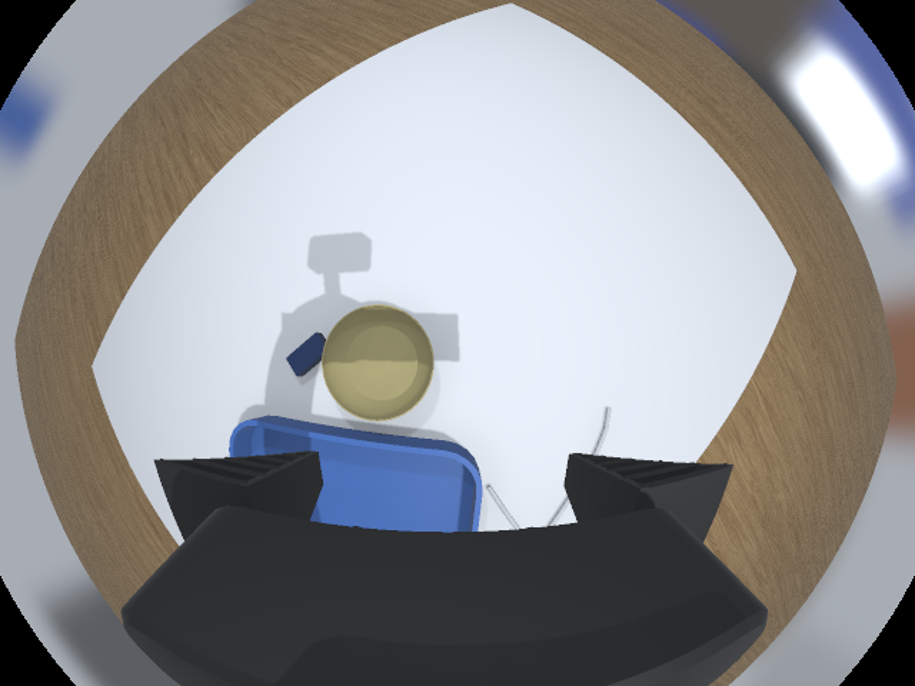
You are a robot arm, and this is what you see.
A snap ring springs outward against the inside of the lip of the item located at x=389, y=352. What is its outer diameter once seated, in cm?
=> 10.3 cm.
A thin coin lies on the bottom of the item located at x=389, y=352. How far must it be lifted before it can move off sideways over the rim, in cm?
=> 2.1 cm.
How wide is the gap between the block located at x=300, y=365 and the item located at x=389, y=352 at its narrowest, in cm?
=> 0.6 cm.
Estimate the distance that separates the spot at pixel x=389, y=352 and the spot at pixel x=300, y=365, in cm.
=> 9.3 cm.
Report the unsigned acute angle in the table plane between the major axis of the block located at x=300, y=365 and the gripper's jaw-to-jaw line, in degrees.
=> 38 degrees.
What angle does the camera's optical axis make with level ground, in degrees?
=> 86 degrees.
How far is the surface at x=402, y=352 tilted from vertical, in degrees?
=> 90 degrees.
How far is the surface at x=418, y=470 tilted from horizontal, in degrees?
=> 0 degrees.
